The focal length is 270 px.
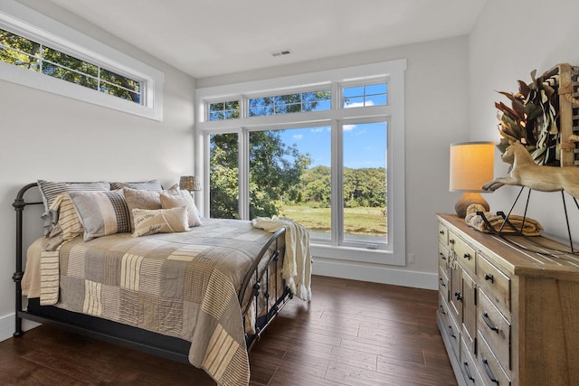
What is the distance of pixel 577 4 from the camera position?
123cm

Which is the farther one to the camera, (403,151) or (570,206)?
(403,151)

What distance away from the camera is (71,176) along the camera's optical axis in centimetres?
259

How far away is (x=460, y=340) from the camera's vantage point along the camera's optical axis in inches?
61.2

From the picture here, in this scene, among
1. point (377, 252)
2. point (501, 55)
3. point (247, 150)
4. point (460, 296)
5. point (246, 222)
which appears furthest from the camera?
point (247, 150)

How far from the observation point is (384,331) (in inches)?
86.6

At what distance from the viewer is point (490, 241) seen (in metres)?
1.19

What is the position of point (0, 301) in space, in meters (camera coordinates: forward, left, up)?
(2.14, 2.31, -0.87)

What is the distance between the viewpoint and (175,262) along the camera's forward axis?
1.62m

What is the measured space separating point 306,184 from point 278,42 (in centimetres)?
182

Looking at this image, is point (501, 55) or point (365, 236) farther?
point (365, 236)

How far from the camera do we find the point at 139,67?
3.29m

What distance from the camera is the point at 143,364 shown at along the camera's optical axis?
1816mm

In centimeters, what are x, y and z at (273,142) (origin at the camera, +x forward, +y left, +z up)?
(396, 23, 75)

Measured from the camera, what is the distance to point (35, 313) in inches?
84.0

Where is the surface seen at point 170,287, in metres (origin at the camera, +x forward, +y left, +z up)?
(1.59, 0.71, -0.56)

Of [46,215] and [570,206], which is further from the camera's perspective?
[46,215]

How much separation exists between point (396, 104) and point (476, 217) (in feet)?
6.87

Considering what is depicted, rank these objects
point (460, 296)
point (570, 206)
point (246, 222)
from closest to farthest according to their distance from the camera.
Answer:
point (570, 206), point (460, 296), point (246, 222)

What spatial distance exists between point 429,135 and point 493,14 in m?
1.20

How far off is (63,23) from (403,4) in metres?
3.22

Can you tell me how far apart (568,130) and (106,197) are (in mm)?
3010

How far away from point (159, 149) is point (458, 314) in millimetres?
3639
